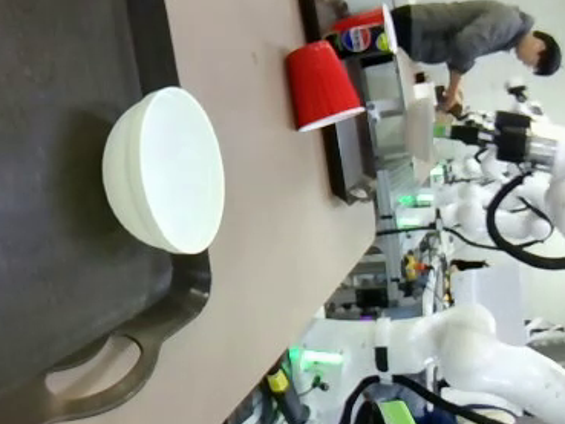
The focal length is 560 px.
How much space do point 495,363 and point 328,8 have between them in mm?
724

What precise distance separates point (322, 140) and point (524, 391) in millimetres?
582

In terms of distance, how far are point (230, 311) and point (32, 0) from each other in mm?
339

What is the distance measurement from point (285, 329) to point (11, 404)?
1.433 ft

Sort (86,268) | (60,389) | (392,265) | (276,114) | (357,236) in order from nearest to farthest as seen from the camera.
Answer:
(60,389) < (86,268) < (276,114) < (357,236) < (392,265)

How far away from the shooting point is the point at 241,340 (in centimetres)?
54.9

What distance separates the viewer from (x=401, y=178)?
2.926m

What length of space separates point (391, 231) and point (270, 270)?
212.9cm

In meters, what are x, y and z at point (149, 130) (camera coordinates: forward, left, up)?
(0.328, 0.080, 0.050)

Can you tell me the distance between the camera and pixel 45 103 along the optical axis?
313mm

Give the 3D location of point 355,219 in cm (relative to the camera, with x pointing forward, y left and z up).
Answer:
(108.5, -14.5, -1.5)

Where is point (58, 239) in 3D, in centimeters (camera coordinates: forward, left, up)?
(31.7, 13.5, -1.7)

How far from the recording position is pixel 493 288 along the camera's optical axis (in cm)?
265.7

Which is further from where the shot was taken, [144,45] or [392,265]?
[392,265]

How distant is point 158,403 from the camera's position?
40.2 cm

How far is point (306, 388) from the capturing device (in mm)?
1062

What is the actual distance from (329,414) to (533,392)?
469mm

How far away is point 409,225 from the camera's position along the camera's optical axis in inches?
108.69

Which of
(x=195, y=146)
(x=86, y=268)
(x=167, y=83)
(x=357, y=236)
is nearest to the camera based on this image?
(x=86, y=268)

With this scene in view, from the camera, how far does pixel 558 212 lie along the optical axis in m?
0.884

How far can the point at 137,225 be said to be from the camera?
13.07 inches

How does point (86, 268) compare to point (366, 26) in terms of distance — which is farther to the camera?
point (366, 26)

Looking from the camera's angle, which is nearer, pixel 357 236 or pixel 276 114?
pixel 276 114
